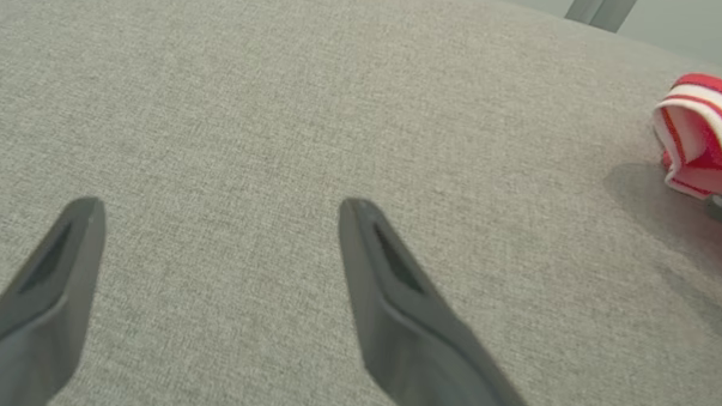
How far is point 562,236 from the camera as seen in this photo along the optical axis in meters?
0.268

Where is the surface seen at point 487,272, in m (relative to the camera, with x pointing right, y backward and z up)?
(0.046, -0.242, -0.026)

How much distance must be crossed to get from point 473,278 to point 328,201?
0.061 m

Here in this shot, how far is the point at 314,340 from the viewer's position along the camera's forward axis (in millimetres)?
200

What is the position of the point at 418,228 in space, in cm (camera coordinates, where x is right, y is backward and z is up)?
(2.1, -24.8, -1.0)

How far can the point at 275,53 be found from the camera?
0.313 meters

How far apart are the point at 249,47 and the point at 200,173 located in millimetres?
105

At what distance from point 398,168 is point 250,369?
0.389ft

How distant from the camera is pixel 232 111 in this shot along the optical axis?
0.265 m

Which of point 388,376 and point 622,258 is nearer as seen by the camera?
point 388,376

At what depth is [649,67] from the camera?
1.434 feet

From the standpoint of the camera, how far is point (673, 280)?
26.9cm

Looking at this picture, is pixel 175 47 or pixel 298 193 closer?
pixel 298 193

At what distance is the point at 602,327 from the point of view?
0.788 ft

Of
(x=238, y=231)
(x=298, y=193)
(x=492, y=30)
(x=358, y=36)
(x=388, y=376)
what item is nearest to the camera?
(x=388, y=376)

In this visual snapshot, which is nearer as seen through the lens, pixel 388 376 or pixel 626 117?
pixel 388 376

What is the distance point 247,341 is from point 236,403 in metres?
0.020

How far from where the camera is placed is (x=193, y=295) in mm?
196

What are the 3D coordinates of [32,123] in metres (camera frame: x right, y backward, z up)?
(-0.138, -0.225, 0.034)

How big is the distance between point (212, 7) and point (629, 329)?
259mm

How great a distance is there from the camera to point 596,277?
0.256 meters

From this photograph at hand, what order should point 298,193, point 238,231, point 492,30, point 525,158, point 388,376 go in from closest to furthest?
point 388,376, point 238,231, point 298,193, point 525,158, point 492,30
